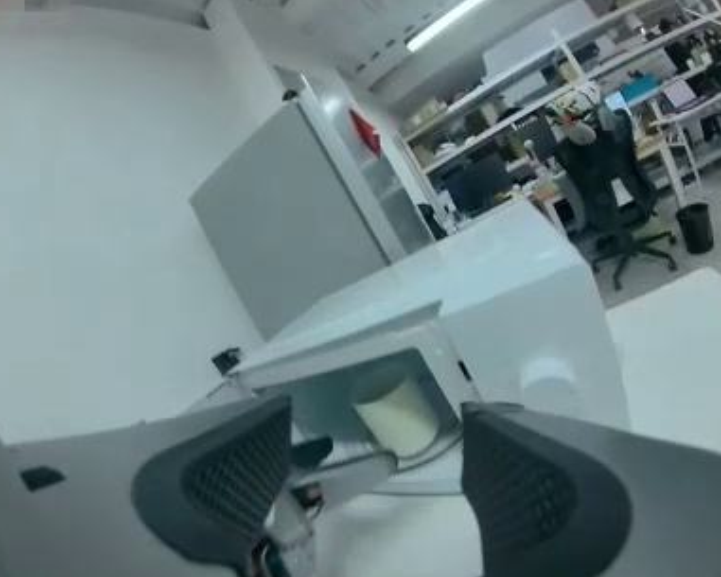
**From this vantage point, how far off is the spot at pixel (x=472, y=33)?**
about 2452 millimetres

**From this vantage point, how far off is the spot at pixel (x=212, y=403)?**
about 355 millimetres

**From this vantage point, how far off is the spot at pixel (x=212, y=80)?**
about 1197 millimetres

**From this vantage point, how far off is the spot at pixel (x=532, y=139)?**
about 2039 millimetres

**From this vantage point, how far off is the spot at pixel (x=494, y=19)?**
about 2265 millimetres

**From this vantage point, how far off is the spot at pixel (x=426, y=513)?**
about 298 millimetres

